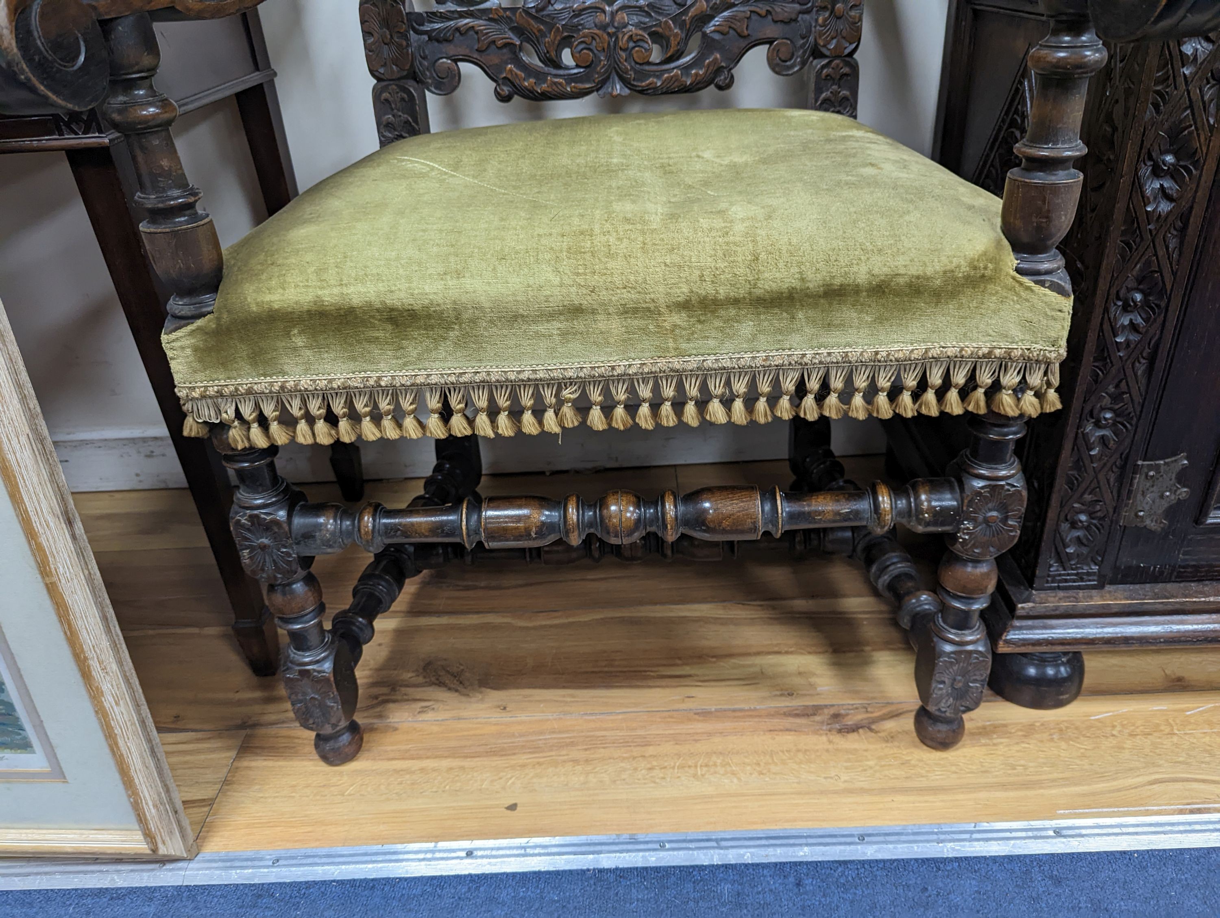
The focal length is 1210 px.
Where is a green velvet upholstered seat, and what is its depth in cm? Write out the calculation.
Pixel: (622, 287)
Edge pixels: (165, 341), (1062, 299)
Span in pixels = √((1062 - 165)² + (341 - 299)²) = 898 px
Physical span ≈ 64.9 cm
Depth = focal length × physical span / span in pixels = 1210 × 64.9 / 898 = 87.4 cm
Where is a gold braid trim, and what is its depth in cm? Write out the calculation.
Pixel: (666, 383)
Edge pixels: (190, 413), (1057, 383)
Span in pixels = √((1057 - 190)² + (413 - 383)²) = 868 px
Physical span ≈ 64.1 cm
Depth = focal length × physical span / span in pixels = 1210 × 64.1 / 868 = 89.4 cm
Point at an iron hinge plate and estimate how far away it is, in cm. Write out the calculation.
Pixel: (1155, 493)
Edge pixels: (1136, 526), (1184, 452)
Span in pixels = √((1184 - 1136)² + (526 - 452)²) = 88 px
Physical span ≈ 7.5 cm
Depth = focal length × physical span / span in pixels = 1210 × 7.5 / 88 = 103.1 cm
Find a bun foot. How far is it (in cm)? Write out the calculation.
Pixel: (1038, 678)
Edge pixels: (991, 678), (1083, 678)
Span in pixels = 1083 - 991 = 92 px
Physical span ≈ 8.6 cm
Depth = focal length × physical span / span in pixels = 1210 × 8.6 / 92 = 113.1 cm
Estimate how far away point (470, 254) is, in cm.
85.7
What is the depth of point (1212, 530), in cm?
105.4
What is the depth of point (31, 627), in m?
0.91
